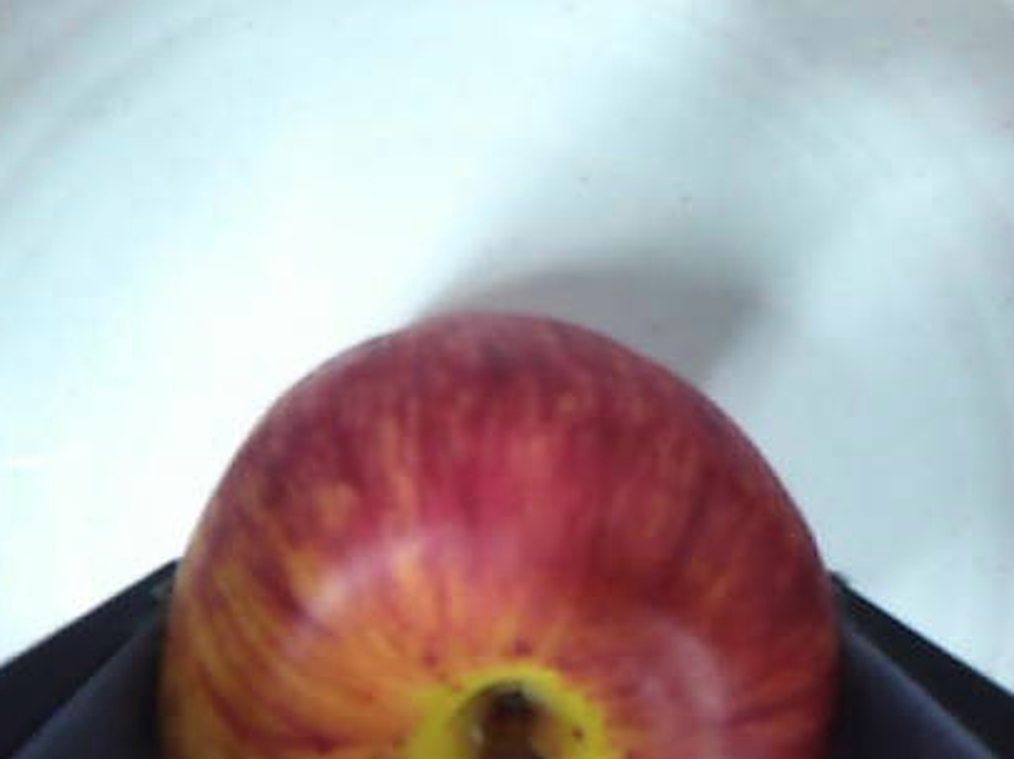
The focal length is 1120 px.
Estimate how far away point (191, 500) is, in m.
0.170
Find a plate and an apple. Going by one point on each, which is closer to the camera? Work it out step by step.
Plate: at (278, 71), depth ≈ 15.9 cm
Apple: at (505, 607), depth ≈ 9.7 cm
Depths: 9.7 < 15.9
Answer: apple
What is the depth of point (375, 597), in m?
0.097
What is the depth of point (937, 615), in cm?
16.4
